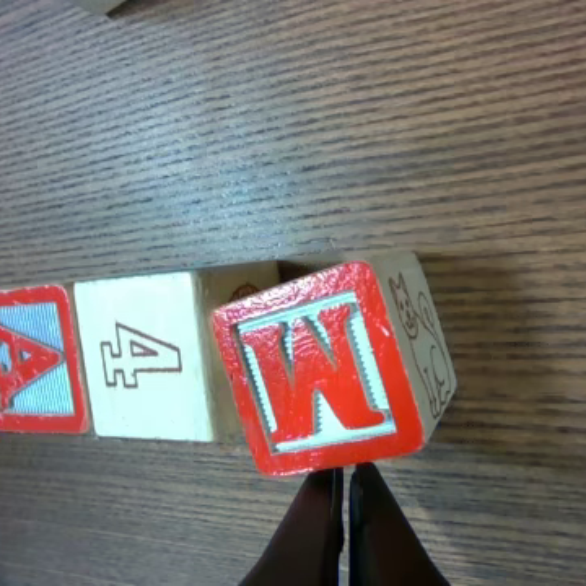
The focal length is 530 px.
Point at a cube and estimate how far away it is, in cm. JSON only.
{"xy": [329, 342], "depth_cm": 7.8}
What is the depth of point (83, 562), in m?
0.149
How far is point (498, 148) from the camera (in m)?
0.097
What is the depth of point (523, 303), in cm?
9.9
